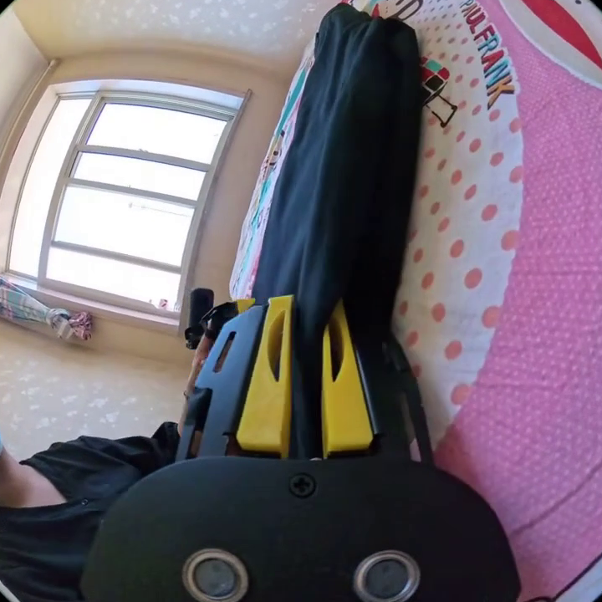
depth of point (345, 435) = 0.060 meters
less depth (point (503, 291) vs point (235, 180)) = point (503, 291)
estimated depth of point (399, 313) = 0.114 meters
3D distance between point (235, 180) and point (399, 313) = 1.650 meters
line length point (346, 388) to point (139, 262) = 1.900 meters
